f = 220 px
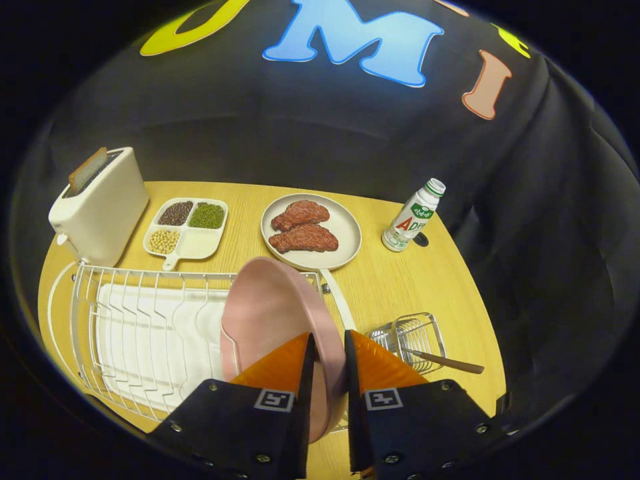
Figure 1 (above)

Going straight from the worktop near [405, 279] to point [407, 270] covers 2.9cm.
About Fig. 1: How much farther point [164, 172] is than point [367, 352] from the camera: 34.2cm.
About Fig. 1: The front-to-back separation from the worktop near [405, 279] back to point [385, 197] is 19.7cm.
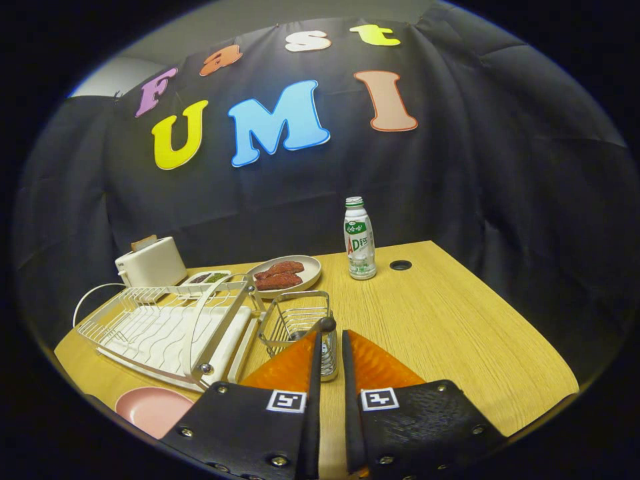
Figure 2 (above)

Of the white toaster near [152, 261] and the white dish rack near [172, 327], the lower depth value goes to the white dish rack.
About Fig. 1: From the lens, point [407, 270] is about 44.0cm away.
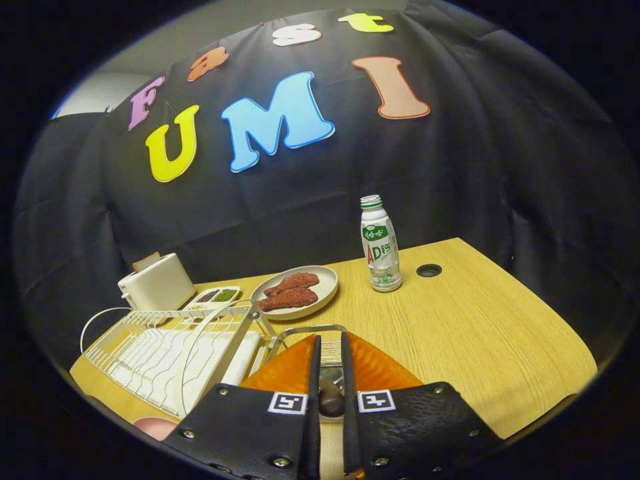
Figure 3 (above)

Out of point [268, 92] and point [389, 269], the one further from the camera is point [268, 92].
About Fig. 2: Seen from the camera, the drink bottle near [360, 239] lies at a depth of 42.9cm.
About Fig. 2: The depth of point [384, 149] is 57.8cm.
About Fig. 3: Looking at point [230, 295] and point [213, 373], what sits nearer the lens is point [213, 373].
